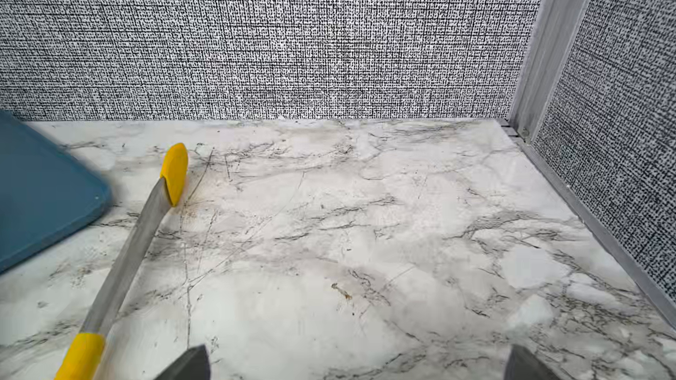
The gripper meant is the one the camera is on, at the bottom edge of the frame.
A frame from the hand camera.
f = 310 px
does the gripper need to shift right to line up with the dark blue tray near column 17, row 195 no
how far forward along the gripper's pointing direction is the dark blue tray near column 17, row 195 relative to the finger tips approx. 203 millimeters
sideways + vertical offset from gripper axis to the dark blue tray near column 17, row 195 left 333 millimeters, then down 52 millimeters
